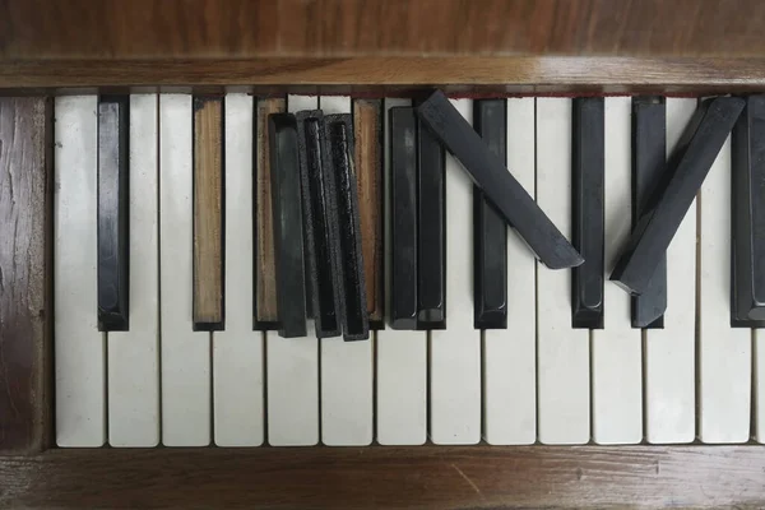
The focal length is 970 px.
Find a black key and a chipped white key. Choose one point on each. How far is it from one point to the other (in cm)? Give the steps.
Black key: pixel (114, 214), depth ~ 41.1 cm
Chipped white key: pixel (239, 293), depth ~ 41.8 cm
Gap in the image plane ~ 6.2 cm
Depth gap = 41.8 - 41.1 = 0.7 cm
Straight-line distance = sqrt(gap in the image plane**2 + depth gap**2) = sqrt(6.2**2 + 0.7**2) = 6.2 cm
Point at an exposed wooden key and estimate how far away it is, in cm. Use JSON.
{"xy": [207, 214], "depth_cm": 41.6}
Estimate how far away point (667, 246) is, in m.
0.412
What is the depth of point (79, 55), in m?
0.401
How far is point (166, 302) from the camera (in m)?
0.418
